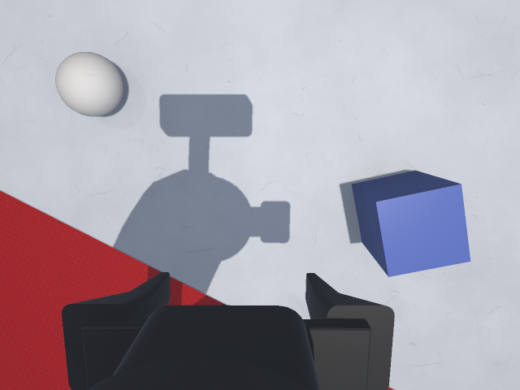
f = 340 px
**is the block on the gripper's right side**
yes

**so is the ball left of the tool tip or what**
yes

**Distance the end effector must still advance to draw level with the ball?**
Roughly 7.5 cm.

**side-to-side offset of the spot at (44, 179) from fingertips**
It's 16.4 cm to the left.

